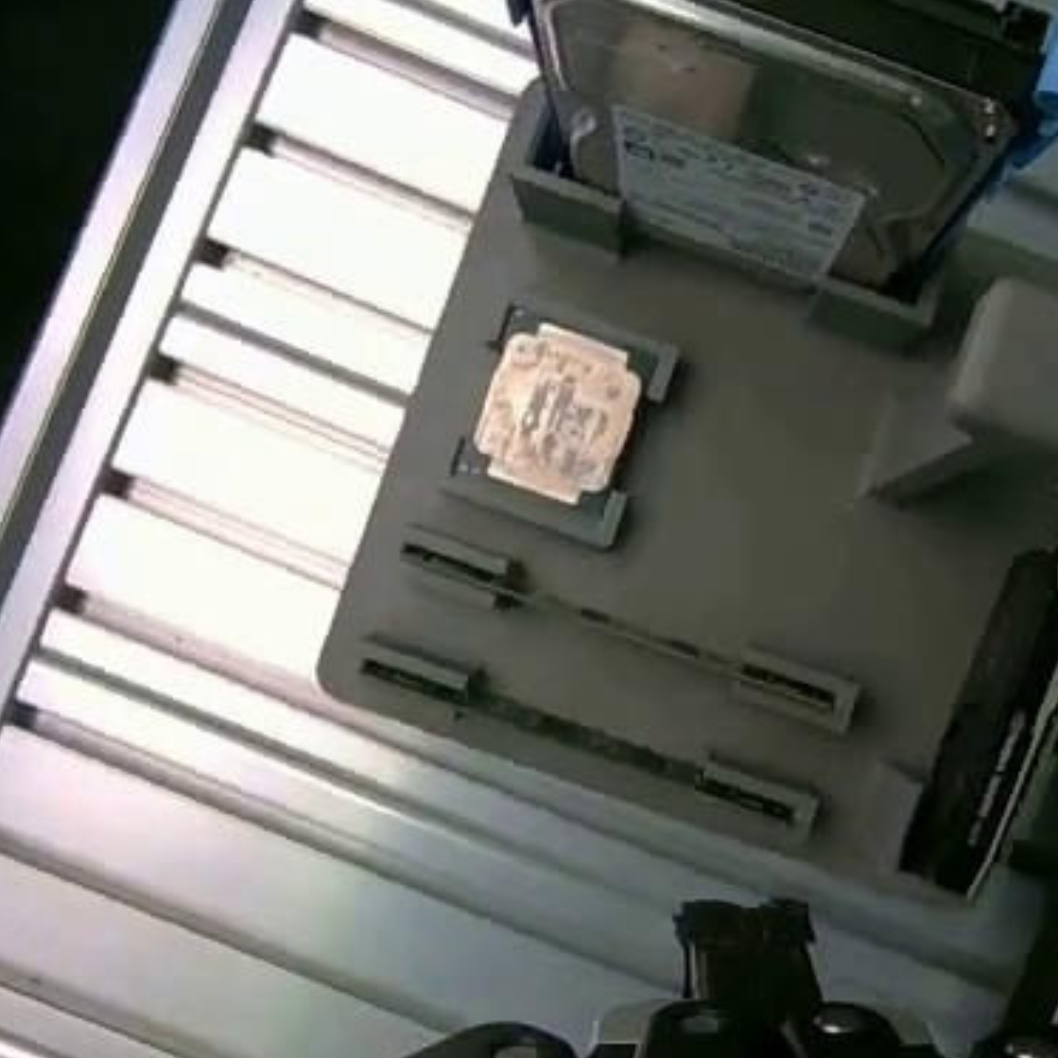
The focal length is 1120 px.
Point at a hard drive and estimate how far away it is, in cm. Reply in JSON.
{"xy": [792, 106], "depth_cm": 22.4}
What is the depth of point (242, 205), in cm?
35.2
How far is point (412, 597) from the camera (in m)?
0.346
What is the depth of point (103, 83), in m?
1.108
